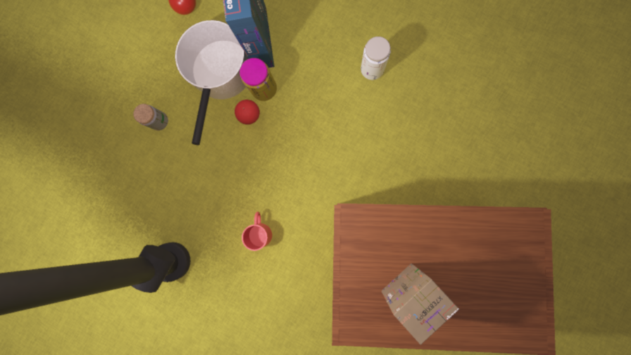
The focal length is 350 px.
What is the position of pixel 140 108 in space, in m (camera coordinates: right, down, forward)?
(-0.511, -0.200, 1.011)

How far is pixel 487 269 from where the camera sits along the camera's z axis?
0.741 m

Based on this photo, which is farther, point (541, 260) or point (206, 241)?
point (206, 241)

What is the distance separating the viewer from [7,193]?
44.06 inches

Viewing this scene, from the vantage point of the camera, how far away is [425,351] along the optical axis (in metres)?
1.002

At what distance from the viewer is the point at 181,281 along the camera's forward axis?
41.81 inches

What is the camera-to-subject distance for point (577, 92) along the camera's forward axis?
3.393 feet

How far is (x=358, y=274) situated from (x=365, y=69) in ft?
1.947

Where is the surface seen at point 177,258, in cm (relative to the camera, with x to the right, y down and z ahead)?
(-41.0, 24.2, 103.3)

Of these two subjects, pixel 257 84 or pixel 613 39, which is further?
pixel 613 39

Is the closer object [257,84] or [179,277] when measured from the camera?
[257,84]

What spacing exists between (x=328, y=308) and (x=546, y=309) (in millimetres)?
549

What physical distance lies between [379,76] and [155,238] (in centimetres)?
85.2

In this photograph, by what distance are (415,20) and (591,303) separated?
97.8 centimetres

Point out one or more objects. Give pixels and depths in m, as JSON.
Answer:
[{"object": "mug", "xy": [256, 234], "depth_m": 1.055}, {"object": "jar", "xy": [375, 58], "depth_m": 0.930}]

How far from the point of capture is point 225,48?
110.8 cm

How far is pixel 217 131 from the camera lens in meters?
1.092

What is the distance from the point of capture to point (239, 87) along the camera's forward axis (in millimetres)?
1063
